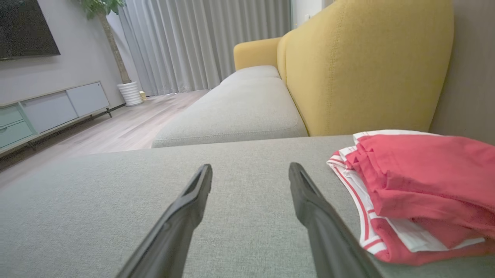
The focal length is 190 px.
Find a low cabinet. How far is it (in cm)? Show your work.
Pixel: (50, 112)
Edges: (43, 94), (55, 130)
Size in pixels = sqrt((55 - 43)^2 + (130 - 94)^2) = 38 px
Real size ≈ 36.3 cm
Depth = focal length * real size / size in pixels = 190 * 36.3 / 38 = 181.5 cm
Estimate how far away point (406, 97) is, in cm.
46.8
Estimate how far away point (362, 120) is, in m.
0.506
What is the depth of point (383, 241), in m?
0.176
